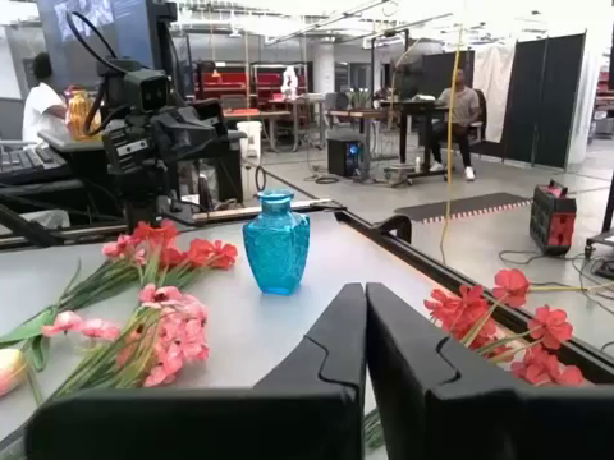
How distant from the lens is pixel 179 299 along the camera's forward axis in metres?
0.39

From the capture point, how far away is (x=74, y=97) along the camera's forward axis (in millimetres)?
1054

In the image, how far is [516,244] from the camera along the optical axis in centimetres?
350.0

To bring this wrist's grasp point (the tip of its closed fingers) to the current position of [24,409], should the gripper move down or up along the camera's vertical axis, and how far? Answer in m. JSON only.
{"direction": "down", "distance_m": 0.129}

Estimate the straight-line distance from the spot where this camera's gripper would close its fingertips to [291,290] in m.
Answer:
0.44

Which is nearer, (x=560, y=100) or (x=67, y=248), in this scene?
(x=67, y=248)

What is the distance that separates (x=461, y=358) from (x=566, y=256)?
3804 millimetres

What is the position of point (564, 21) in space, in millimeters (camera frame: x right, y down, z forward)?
(3144, -2554, 4892)

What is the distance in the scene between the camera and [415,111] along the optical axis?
5.23 metres

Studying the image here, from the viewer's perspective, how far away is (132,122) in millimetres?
563

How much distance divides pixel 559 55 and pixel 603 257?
3264 millimetres

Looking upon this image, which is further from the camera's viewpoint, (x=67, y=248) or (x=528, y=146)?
(x=528, y=146)

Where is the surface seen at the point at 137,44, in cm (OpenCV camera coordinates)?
(-40.4, -44.5, 100.6)

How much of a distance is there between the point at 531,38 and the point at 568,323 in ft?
19.89

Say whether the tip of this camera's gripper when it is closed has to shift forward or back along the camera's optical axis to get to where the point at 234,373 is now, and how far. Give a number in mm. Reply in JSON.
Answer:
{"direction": "forward", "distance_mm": 277}

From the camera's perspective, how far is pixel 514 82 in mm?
5538

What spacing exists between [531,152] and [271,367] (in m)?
6.25

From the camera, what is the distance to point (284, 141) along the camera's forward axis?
6082 millimetres

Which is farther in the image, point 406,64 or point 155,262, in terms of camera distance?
point 406,64

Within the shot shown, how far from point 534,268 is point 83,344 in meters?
3.24

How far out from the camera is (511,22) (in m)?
5.13

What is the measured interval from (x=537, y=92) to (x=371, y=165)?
2402mm

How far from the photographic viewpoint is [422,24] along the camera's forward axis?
17.526ft

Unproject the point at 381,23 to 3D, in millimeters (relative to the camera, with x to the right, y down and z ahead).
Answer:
(1002, -2759, 5493)

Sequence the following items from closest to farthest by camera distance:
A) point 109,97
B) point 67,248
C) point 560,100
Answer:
point 109,97
point 67,248
point 560,100

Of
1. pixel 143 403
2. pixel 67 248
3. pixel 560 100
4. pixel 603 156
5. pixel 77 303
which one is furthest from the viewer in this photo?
pixel 603 156

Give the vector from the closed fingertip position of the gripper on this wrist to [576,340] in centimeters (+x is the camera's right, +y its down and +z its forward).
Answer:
(24.7, 8.9, 28.0)
